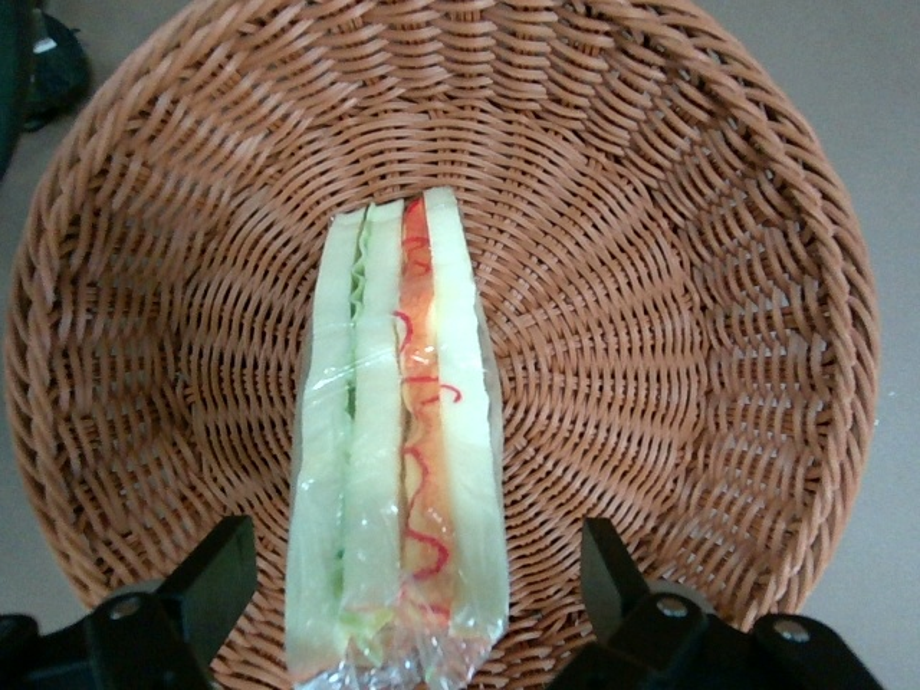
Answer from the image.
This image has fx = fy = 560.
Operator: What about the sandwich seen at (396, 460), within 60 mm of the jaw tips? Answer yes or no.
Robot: Yes.
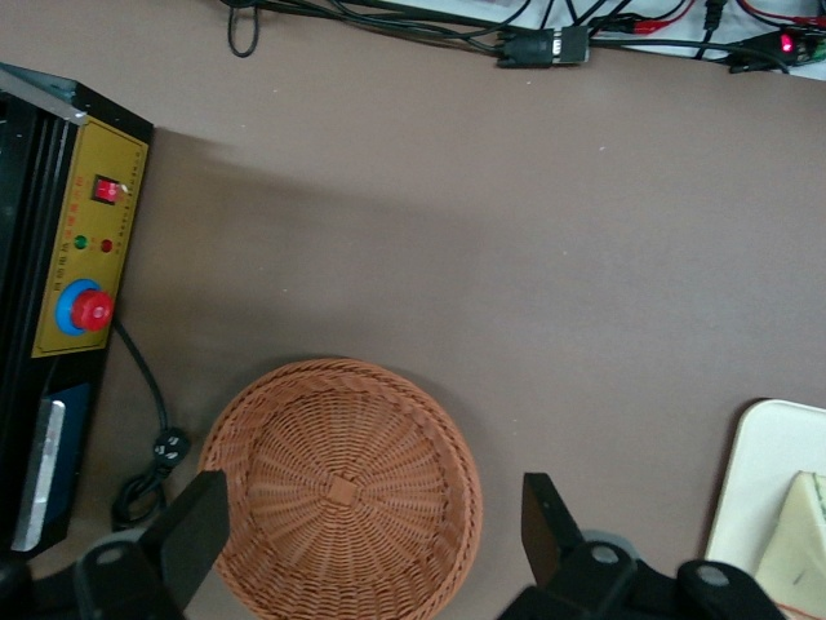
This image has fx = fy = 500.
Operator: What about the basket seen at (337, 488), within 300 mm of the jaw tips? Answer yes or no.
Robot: No.
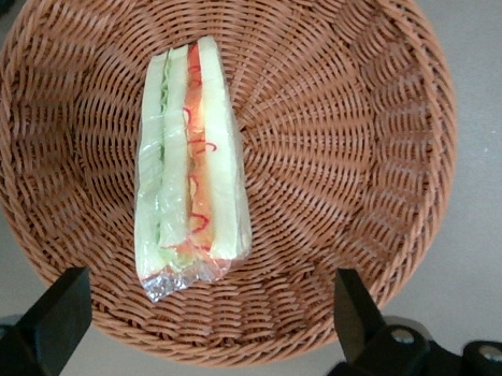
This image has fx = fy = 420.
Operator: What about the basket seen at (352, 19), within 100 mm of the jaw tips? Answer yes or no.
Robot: No.
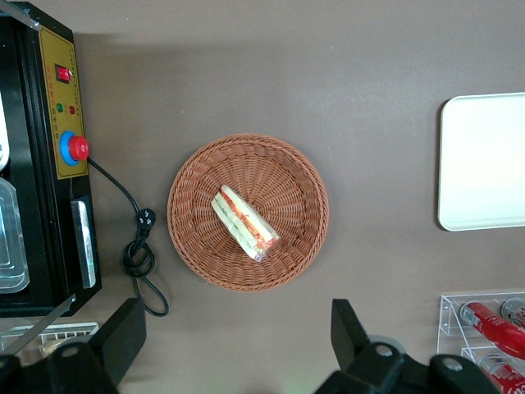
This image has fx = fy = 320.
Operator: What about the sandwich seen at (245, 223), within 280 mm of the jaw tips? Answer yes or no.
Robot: No.
